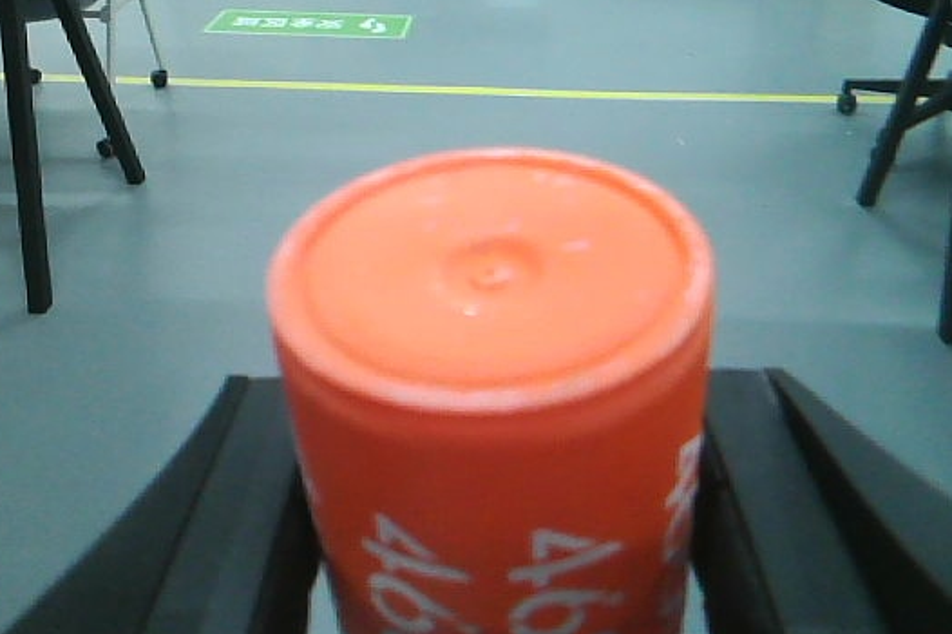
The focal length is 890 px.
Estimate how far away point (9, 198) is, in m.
2.261
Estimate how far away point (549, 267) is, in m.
0.085
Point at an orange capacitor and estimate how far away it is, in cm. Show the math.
Position in the image: (489, 326)
Endpoints: (288, 400), (706, 400)
Size in pixels = 706 - 288 = 418 px
Actual size ~ 3.8 cm
Depth = focal length * actual size / size in pixels = 890 * 3.8 / 418 = 8.1 cm
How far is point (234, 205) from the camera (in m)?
2.239
